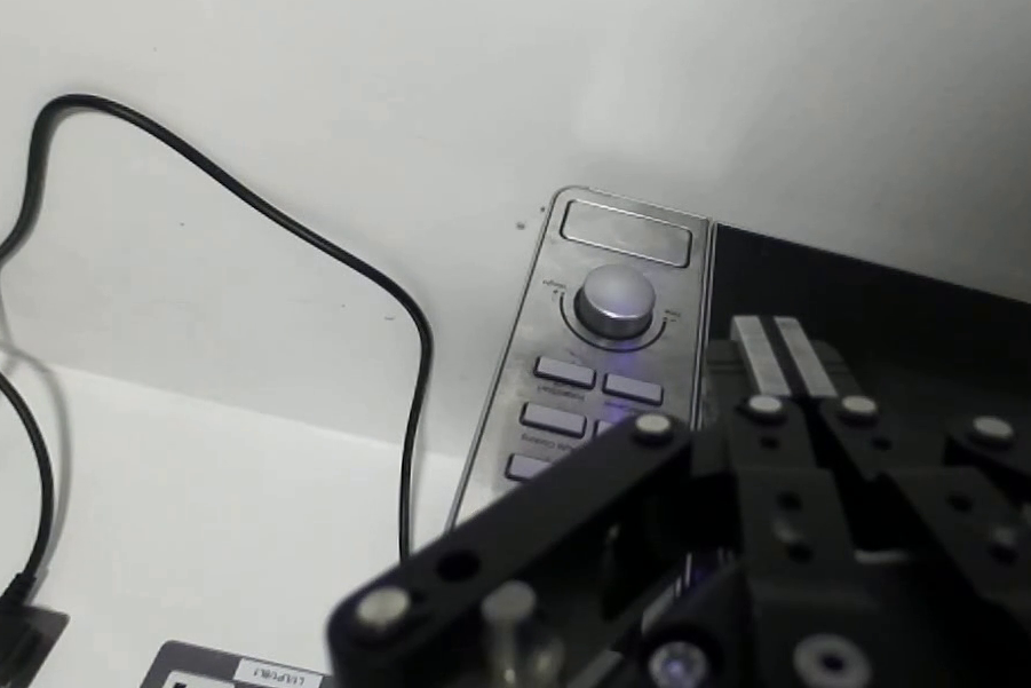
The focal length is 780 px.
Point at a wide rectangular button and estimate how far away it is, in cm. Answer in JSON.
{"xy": [621, 386], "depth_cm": 29.9}
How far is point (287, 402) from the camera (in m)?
0.578
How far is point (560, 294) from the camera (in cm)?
32.5
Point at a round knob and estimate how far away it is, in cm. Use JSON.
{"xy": [611, 302], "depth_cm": 31.5}
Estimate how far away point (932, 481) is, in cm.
10.2
